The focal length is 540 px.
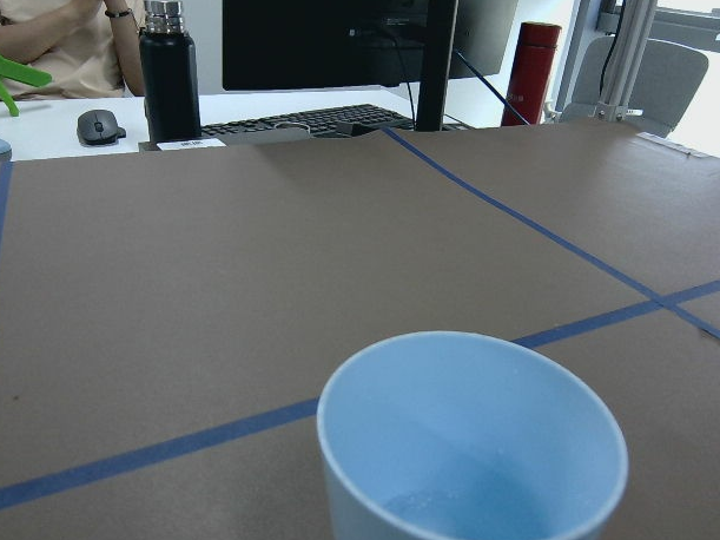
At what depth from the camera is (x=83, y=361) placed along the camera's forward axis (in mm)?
276

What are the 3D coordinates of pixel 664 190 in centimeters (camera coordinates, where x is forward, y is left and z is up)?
(56.7, -31.8, 8.3)

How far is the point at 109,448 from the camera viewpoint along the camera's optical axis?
9.05 inches

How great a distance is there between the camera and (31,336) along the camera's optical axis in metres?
0.29

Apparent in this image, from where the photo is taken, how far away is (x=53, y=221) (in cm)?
40.9

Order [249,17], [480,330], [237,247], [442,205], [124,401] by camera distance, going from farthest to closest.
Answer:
1. [249,17]
2. [442,205]
3. [237,247]
4. [480,330]
5. [124,401]

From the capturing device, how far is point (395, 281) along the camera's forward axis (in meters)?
0.37

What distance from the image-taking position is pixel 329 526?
0.674ft

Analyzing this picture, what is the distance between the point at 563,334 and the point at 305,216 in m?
0.22

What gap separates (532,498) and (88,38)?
5.202ft

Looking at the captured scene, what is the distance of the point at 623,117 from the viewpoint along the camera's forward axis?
31.87 inches

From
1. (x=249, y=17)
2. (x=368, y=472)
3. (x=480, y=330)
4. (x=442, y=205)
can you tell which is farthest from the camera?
(x=249, y=17)

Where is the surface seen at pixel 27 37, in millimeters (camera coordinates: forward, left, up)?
(1290, 790, 554)

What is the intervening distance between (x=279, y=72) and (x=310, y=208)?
0.32 m

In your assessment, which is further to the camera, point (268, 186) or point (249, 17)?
point (249, 17)

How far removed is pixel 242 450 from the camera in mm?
234

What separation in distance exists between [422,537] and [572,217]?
42.4 centimetres

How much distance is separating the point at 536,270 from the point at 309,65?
47.1 cm

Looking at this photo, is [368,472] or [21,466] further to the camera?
[21,466]

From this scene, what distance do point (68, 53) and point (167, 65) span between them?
2.924 ft

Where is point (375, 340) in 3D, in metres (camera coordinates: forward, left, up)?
(0.309, -0.009, -0.040)

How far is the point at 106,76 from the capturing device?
1.46 m
